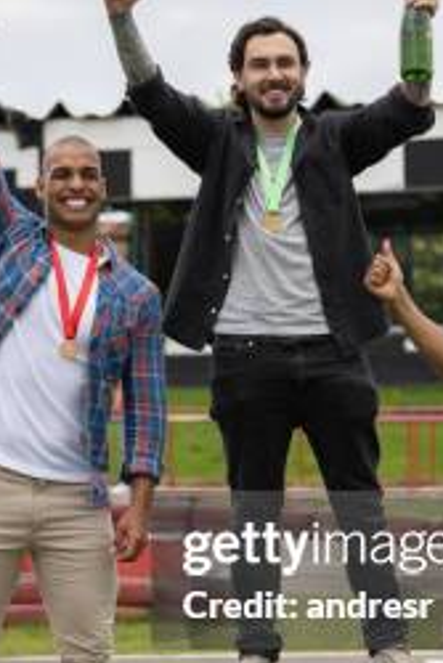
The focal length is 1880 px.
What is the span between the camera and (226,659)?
11735 mm

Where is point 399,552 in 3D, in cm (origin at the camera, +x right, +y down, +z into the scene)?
(52, 64, 546)

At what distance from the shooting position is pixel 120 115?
91.3 ft

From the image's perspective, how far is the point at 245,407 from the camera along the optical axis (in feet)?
17.5

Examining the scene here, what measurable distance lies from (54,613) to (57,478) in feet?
1.29

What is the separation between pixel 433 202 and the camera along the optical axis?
27425mm

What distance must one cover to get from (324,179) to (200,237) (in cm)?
39

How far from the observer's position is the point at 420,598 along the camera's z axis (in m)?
5.54

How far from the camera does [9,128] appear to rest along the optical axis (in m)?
28.1

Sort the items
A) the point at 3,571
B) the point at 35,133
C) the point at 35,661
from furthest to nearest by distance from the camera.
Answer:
the point at 35,133, the point at 35,661, the point at 3,571

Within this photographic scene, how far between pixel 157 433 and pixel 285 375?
0.42 m

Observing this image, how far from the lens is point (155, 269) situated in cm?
2784

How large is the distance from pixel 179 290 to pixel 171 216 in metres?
22.7

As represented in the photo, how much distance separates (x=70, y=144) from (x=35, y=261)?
0.34 metres

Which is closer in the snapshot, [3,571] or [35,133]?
[3,571]

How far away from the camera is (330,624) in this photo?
5548 mm

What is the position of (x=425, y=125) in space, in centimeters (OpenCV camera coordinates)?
(59, -59, 539)

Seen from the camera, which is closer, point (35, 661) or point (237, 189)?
point (237, 189)

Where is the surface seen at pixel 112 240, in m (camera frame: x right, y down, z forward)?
(-0.32, -0.27, 5.50)

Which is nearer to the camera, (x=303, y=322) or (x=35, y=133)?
(x=303, y=322)

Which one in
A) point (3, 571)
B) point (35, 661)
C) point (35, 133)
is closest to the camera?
point (3, 571)

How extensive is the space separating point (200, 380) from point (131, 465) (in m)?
22.1

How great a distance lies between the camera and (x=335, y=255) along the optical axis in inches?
208
